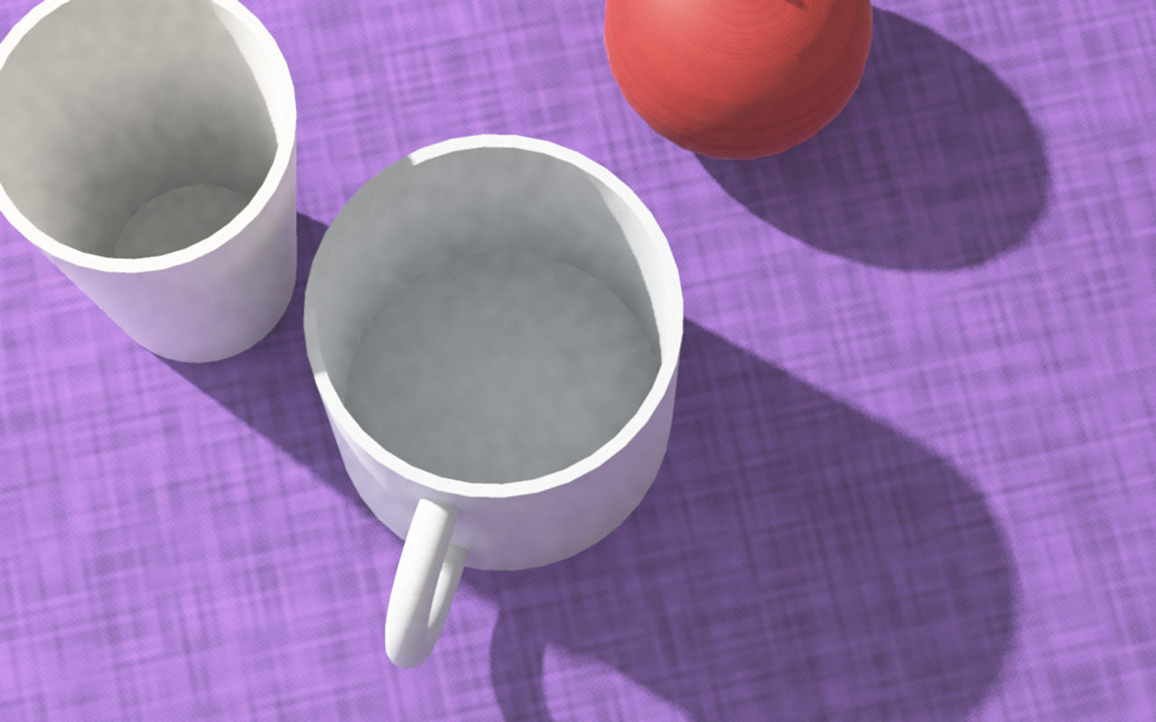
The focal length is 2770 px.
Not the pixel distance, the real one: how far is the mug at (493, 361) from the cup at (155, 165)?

10.4 cm

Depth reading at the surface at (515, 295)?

74.5 cm

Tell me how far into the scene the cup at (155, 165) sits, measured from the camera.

73.8 cm

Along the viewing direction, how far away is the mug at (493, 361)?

74.0 cm

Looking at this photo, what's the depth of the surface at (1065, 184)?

75.8 cm

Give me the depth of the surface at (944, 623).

72.4 cm

